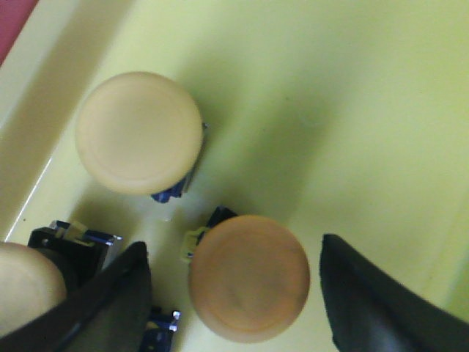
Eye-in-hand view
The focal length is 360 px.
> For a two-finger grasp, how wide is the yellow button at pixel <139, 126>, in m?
approximately 0.038 m
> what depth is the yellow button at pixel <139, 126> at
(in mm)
approximately 111 mm
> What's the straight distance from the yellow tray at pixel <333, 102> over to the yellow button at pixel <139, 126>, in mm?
approximately 119 mm
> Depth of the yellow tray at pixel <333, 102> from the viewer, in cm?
approximately 19.3 cm
